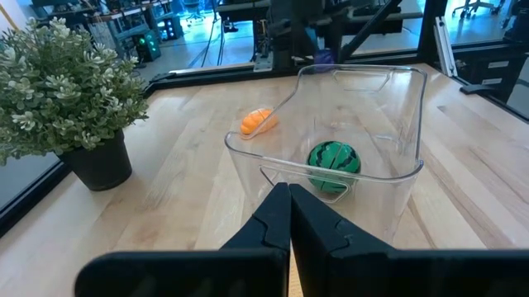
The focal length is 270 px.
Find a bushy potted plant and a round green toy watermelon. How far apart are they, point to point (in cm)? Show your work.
Bushy potted plant: at (72, 100), depth ≈ 28.1 cm
Round green toy watermelon: at (333, 155), depth ≈ 30.7 cm
Offset in the image plane ≈ 28.9 cm
Depth offset = 30.7 - 28.1 = 2.6 cm
Total distance = sqrt(offset in the image plane^2 + depth offset^2) = sqrt(28.9^2 + 2.6^2) = 29.0 cm
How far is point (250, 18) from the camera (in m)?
1.140
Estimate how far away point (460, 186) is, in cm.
31.2
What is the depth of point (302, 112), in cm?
49.0
